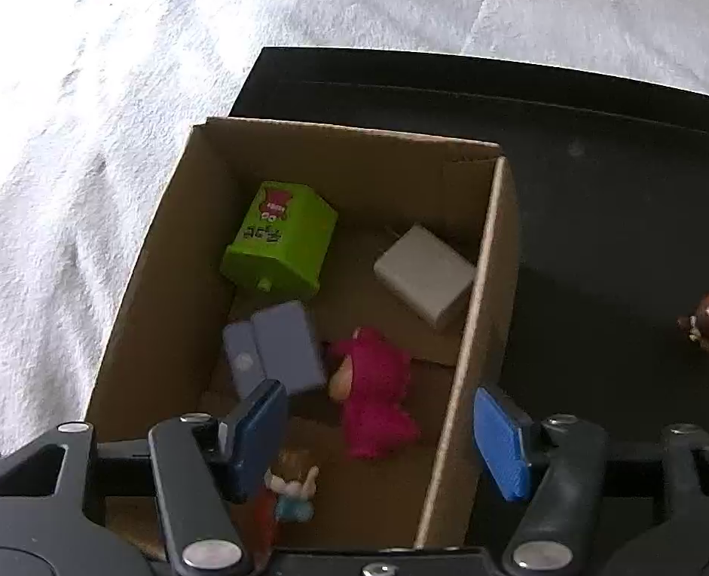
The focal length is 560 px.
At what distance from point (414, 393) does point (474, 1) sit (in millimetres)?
316

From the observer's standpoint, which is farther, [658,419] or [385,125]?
[385,125]

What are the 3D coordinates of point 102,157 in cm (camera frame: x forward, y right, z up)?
(40.6, -20.2, 10.1)

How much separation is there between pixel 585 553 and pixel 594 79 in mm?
317

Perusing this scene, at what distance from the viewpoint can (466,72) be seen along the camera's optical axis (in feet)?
1.098

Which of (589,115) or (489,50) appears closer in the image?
(589,115)

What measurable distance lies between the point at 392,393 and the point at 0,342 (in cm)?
30.8

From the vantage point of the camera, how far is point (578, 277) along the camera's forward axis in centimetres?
29.5

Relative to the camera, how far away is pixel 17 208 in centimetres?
41.1

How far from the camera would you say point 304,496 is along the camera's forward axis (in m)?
0.253

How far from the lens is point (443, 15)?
1.318ft

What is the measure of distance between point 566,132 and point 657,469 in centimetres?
29.0

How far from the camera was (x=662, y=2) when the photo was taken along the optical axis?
1.197 ft

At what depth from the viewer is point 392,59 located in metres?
0.344

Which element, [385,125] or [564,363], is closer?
[564,363]

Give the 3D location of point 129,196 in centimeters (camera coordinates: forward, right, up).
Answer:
(38.0, -16.3, 6.5)

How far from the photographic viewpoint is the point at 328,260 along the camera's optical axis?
1.026ft
